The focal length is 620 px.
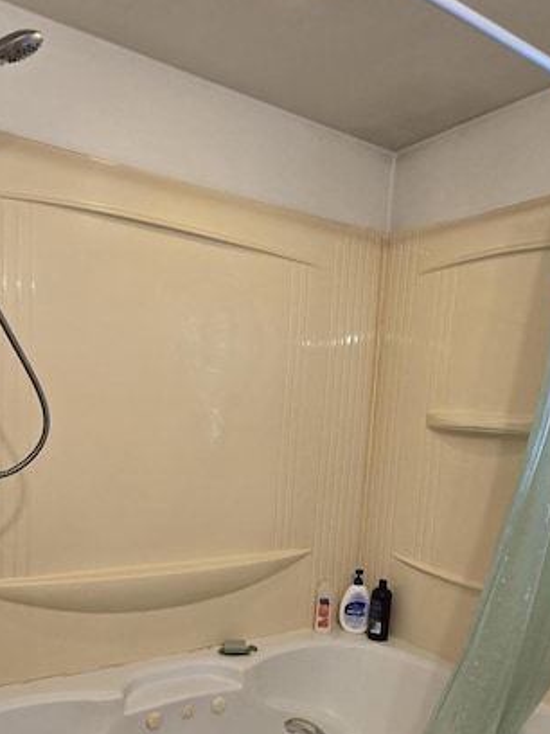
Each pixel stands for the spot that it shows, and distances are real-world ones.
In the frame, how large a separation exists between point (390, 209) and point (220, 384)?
0.91 m

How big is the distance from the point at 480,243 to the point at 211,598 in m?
1.32

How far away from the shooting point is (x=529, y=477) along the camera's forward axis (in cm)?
142

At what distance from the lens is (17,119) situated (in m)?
1.56

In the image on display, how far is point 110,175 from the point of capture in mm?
1690

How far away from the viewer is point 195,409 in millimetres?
1803

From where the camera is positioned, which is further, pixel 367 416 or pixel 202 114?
pixel 367 416

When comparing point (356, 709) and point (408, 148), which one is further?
point (408, 148)

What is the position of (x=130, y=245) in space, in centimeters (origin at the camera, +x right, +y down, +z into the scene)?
(-39, -30, 171)

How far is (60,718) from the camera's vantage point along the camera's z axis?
137 centimetres

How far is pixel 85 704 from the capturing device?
4.61ft

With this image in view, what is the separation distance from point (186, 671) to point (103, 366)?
89 cm

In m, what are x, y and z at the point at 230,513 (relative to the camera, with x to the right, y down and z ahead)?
(-0.14, 0.46, 1.87)

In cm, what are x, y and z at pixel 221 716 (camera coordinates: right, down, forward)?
(-15, 100, 161)

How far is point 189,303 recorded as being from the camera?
5.94ft

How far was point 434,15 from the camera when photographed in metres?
1.58

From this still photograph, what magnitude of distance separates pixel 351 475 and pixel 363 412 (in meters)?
0.22

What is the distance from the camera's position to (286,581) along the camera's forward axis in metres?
1.99

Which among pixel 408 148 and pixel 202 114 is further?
pixel 408 148

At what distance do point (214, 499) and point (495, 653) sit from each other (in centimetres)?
87

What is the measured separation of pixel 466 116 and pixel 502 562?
1.33 m
